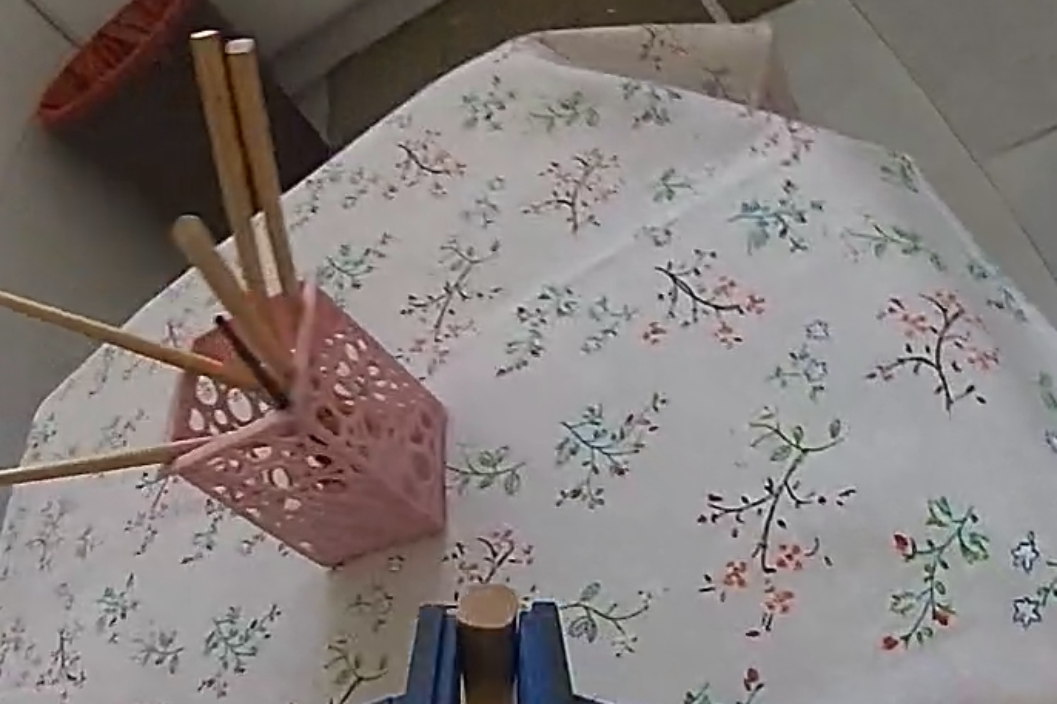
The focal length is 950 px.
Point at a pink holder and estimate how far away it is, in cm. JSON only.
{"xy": [338, 475], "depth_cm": 37.1}
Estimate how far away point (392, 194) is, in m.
0.545
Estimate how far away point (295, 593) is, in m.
0.433
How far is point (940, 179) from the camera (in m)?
0.674
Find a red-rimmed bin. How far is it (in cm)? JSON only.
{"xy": [124, 99], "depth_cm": 95.9}
